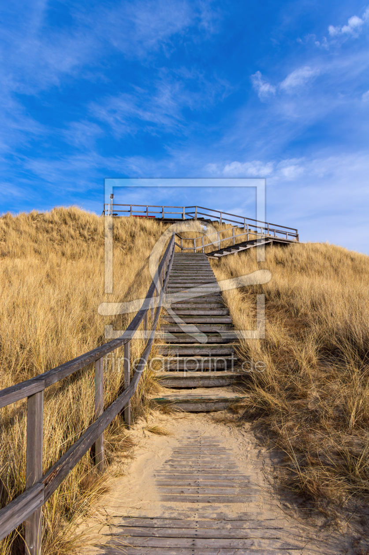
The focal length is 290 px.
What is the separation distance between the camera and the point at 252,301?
908 centimetres

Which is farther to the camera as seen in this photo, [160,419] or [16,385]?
[160,419]

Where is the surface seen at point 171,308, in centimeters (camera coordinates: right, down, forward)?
(-34, 83, 767)

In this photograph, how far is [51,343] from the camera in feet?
15.2

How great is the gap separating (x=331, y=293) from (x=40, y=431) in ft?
25.2

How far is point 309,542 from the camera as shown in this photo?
2.20 meters

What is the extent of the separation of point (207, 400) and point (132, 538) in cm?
259

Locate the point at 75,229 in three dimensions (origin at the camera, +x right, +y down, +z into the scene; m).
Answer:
(-6.62, -2.91, 17.75)

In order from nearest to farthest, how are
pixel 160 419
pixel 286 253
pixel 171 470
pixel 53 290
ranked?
1. pixel 171 470
2. pixel 160 419
3. pixel 53 290
4. pixel 286 253

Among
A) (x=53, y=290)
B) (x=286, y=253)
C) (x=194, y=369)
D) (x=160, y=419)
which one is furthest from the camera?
(x=286, y=253)

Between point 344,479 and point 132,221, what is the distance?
63.5 ft

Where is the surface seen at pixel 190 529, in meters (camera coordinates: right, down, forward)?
(0.05, 2.02, 2.34)

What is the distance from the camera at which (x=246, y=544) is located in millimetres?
2182

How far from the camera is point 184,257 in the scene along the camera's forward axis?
1408 cm

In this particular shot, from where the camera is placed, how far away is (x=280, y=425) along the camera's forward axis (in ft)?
12.3

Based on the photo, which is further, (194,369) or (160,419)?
(194,369)

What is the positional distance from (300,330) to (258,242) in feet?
40.7

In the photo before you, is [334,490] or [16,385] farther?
[334,490]

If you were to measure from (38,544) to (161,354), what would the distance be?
4032mm

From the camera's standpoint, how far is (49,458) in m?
2.38

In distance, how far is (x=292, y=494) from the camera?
2.72 meters

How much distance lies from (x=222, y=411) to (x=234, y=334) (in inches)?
83.9

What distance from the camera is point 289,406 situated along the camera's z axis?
4.06m
